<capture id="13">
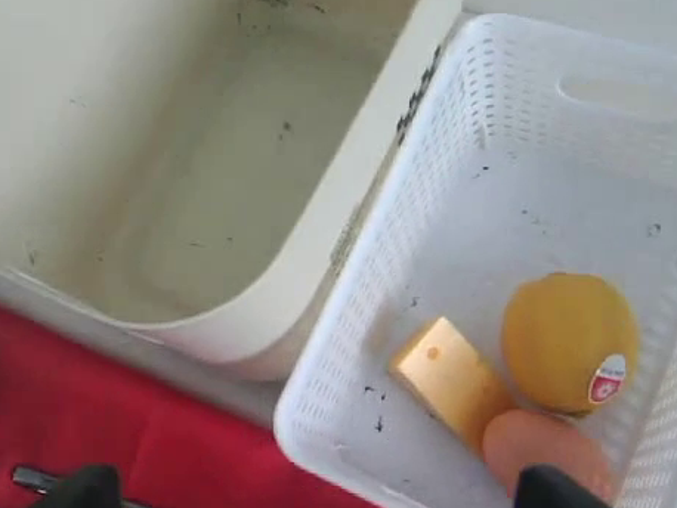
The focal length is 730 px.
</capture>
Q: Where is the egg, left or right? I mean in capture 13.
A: right
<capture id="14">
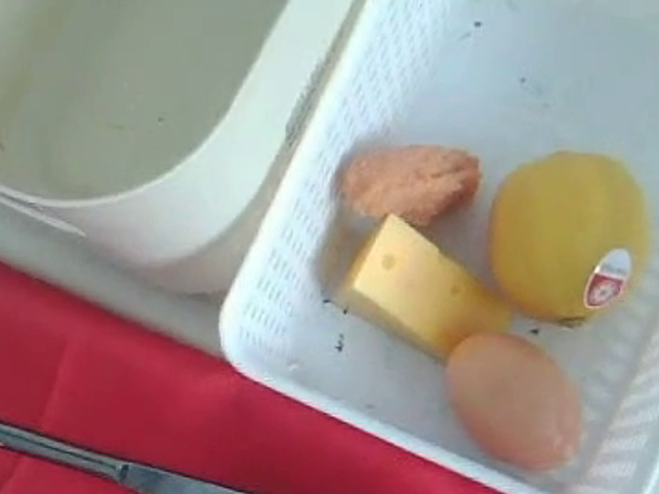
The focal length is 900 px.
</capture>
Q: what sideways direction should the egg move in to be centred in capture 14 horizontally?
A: left
